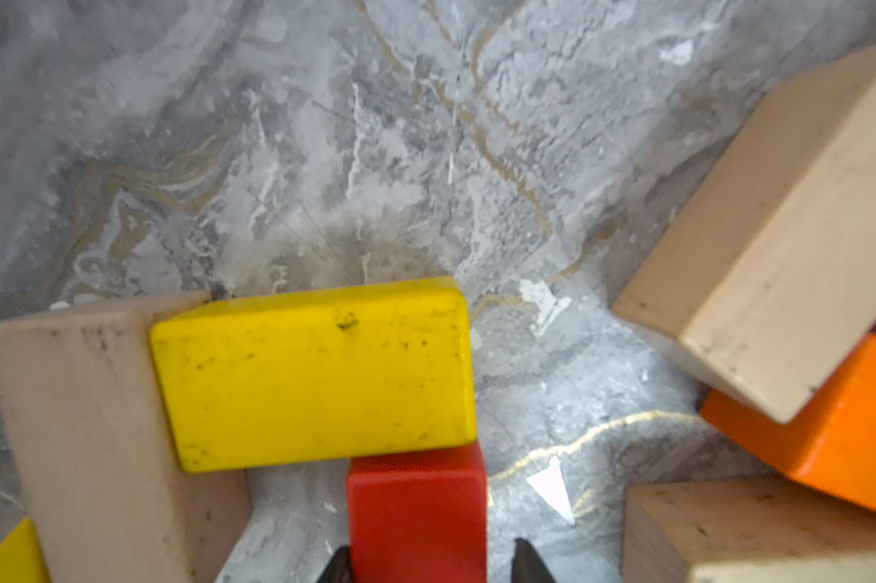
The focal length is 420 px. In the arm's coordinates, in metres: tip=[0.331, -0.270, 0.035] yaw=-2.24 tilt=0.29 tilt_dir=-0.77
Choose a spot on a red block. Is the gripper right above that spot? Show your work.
Red block: pixel (417, 522)
Going straight down, the gripper lands at: (434, 559)
Offset right in the picture ≈ -0.003 m
Offset up in the picture ≈ 0.017 m
Picture right, in the arm's axes = (cos(yaw), sin(yaw)) = (cos(-2.24), sin(-2.24)) = (-0.620, -0.784)
Picture up, in the arm's axes = (-sin(yaw), cos(yaw)) = (0.784, -0.620)
Move = offset right · picture right + offset up · picture up = -0.003 · (-0.620, -0.784) + 0.017 · (0.784, -0.620) = (0.015, -0.008) m
New position = tip + move = (0.331, -0.270) + (0.015, -0.008) = (0.346, -0.278) m
Length of the move = √(0.015² + (-0.008)²) = 0.017 m
Lined up (within 0.02 m)? 0.017 < 0.02, so yes
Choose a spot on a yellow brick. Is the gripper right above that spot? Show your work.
Yellow brick: pixel (313, 375)
Going straight down, the gripper lands at: (434, 559)
Offset right in the picture ≈ -0.022 m
Offset up in the picture ≈ 0.044 m
Picture right, in the arm's axes = (cos(yaw), sin(yaw)) = (cos(-2.24), sin(-2.24)) = (-0.620, -0.784)
Picture up, in the arm's axes = (-sin(yaw), cos(yaw)) = (0.784, -0.620)
Move = offset right · picture right + offset up · picture up = -0.022 · (-0.620, -0.784) + 0.044 · (0.784, -0.620) = (0.048, -0.010) m
New position = tip + move = (0.331, -0.270) + (0.048, -0.010) = (0.379, -0.280) m
Length of the move = √(0.048² + (-0.010)²) = 0.049 m
Lined up (within 0.02 m)? 0.049 ≥ 0.02, so no
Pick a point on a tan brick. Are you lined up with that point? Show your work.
Tan brick: pixel (101, 457)
Going straight down, the gripper lands at: (434, 559)
Offset right in the picture ≈ -0.061 m
Offset up in the picture ≈ 0.031 m
Picture right, in the arm's axes = (cos(yaw), sin(yaw)) = (cos(-2.24), sin(-2.24)) = (-0.620, -0.784)
Picture up, in the arm's axes = (-sin(yaw), cos(yaw)) = (0.784, -0.620)
Move = offset right · picture right + offset up · picture up = -0.061 · (-0.620, -0.784) + 0.031 · (0.784, -0.620) = (0.062, 0.029) m
New position = tip + move = (0.331, -0.270) + (0.062, 0.029) = (0.393, -0.241) m
Length of the move = √(0.062² + 0.029²) = 0.068 m
Lined up (within 0.02 m)? 0.068 ≥ 0.02, so no
